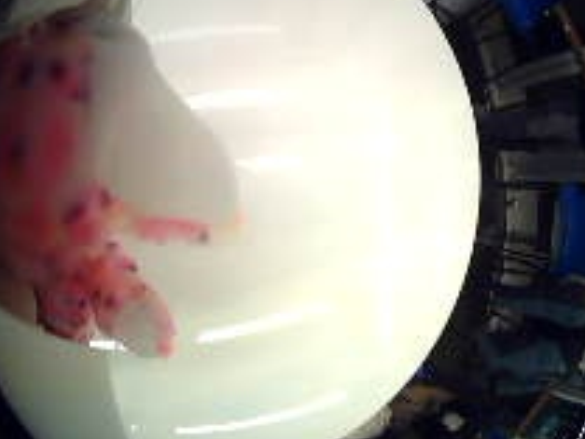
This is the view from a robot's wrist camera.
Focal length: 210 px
> How far does the camera sit from the surface at (242, 174) (centimeters)? Roughly is fine. Tell me briefly.
The distance between the lens and the surface at (242, 174) is 19 centimeters.
> Please tell me the depth of the surface at (306, 261) as seen from the camera. Give it in centimeters. Roughly is fine. Tell me briefly.
The surface at (306, 261) lies at roughly 21 centimeters from the camera.
> Quick one: the surface at (477, 292) nearer the lens than the surface at (275, 350)?
no
> how far is the surface at (317, 194) from the surface at (306, 261) in real life
Give it in centimeters. Roughly is fine. Tell me briefly.
The 3D distance between the surface at (306, 261) and the surface at (317, 194) comes to 7 centimeters.
> Estimate depth: the surface at (188, 102). Give it in centimeters. Roughly is fine. Tell me briefly.
The surface at (188, 102) is at a depth of 17 centimeters.
